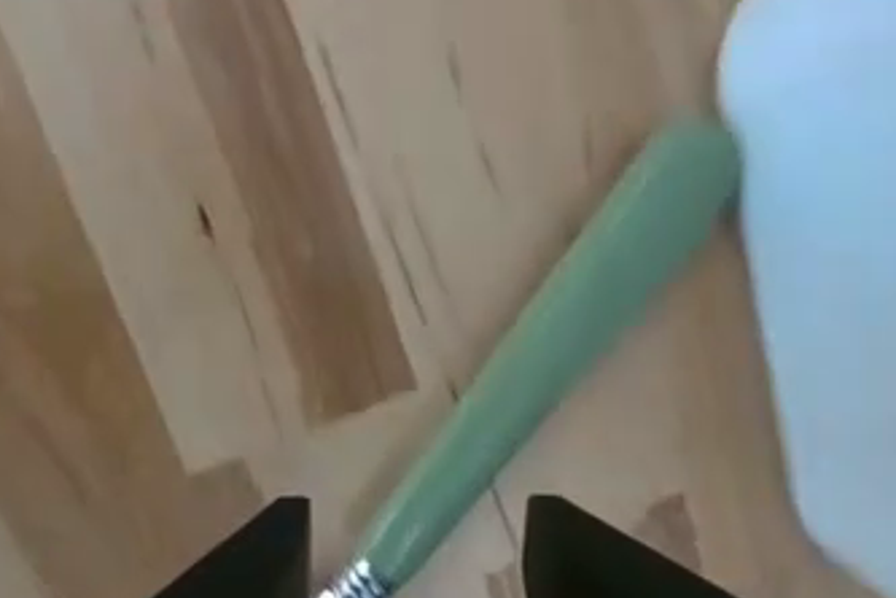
end effector approach distance the green handle @ [647, 233] (cm): 5.8
Cam-frame end effector up/down to face the green handle @ [647, 233]: up
the green handle @ [647, 233] side relative to gripper (left/right): right
